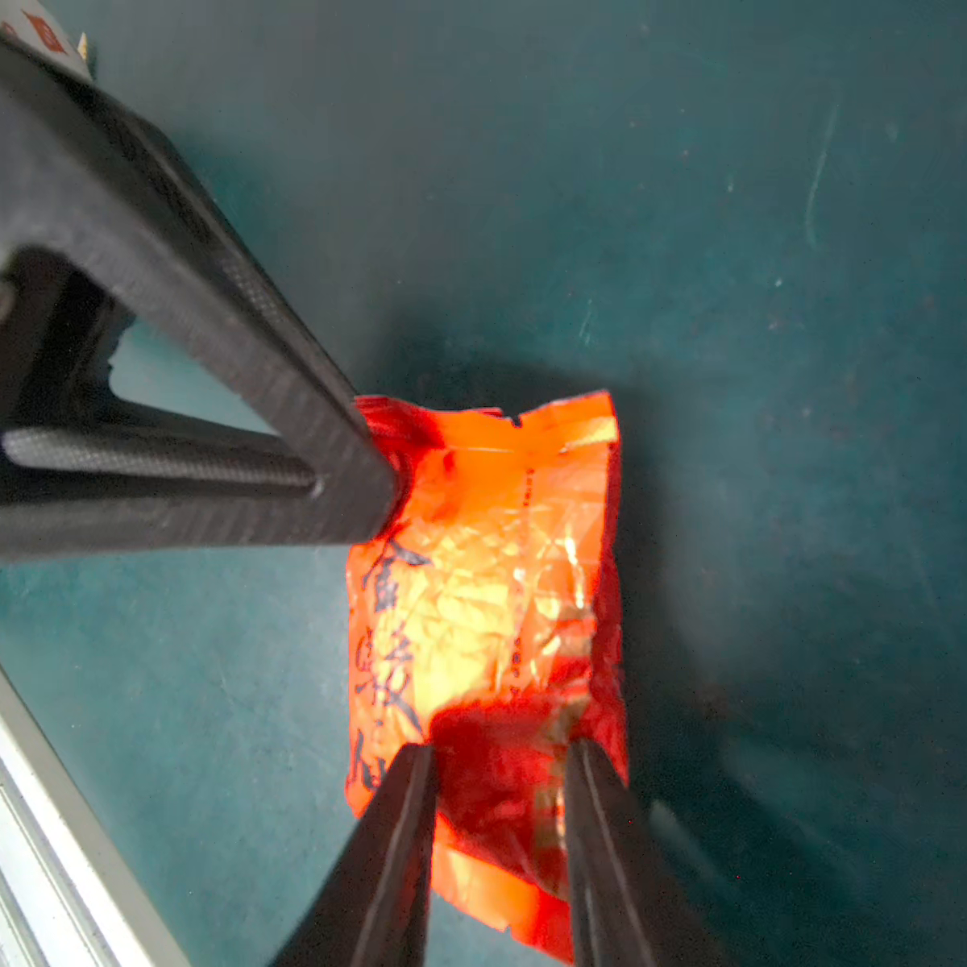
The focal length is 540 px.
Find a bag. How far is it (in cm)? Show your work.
Location: (483, 589)
Endpoints: (350, 678), (620, 678)
Size in pixels = 620 - 350 = 270 px
Physical size ≈ 5.2 cm
Depth = focal length · physical size / size in pixels = 540 · 5.2 / 270 = 10.4 cm
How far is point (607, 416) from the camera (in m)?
0.10
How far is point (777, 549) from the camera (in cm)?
10.3
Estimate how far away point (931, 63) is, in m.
0.10
